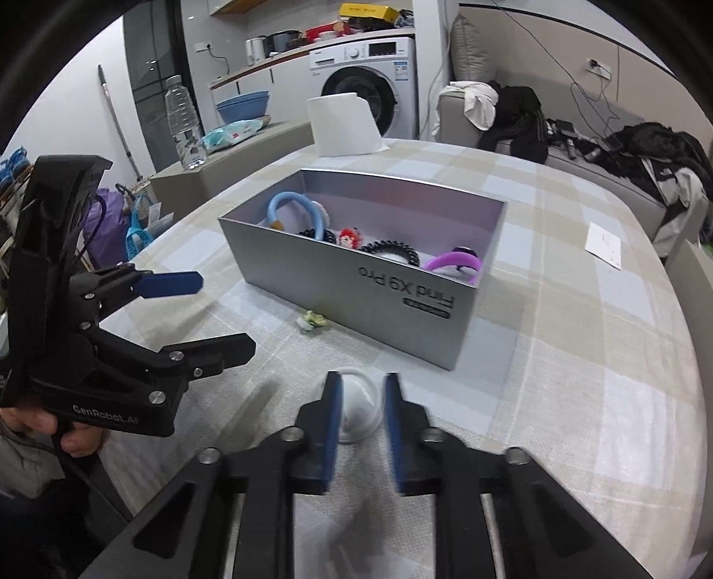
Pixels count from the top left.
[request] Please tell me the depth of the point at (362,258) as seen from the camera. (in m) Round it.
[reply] 0.13 m
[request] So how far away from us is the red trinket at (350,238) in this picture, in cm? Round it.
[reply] 22 cm
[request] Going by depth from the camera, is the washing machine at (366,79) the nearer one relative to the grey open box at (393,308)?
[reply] nope
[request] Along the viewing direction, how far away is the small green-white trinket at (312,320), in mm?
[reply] 177 mm
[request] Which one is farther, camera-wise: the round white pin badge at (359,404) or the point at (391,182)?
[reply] the point at (391,182)
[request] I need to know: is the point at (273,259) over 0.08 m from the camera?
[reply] yep
